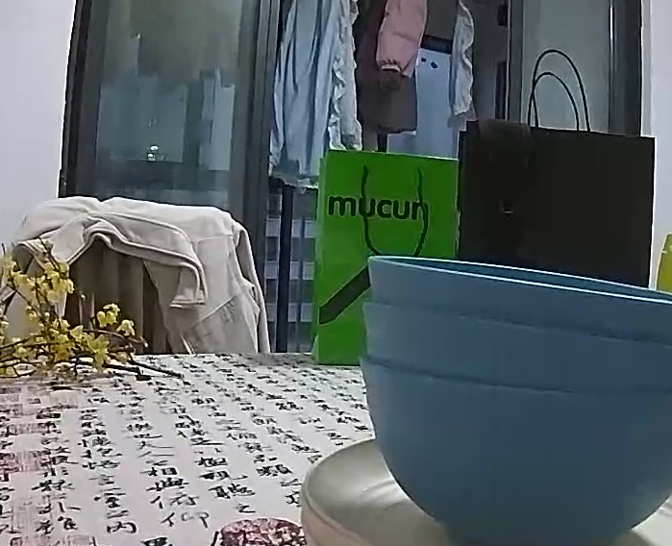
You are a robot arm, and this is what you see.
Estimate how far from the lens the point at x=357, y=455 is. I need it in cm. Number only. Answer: 34.8
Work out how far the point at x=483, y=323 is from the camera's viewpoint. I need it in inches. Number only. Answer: 9.4
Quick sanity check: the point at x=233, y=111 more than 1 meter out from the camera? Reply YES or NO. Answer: YES
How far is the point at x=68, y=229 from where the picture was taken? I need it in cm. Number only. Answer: 148.0
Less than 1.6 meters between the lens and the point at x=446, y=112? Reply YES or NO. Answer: NO
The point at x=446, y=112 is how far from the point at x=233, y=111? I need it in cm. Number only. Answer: 147.1
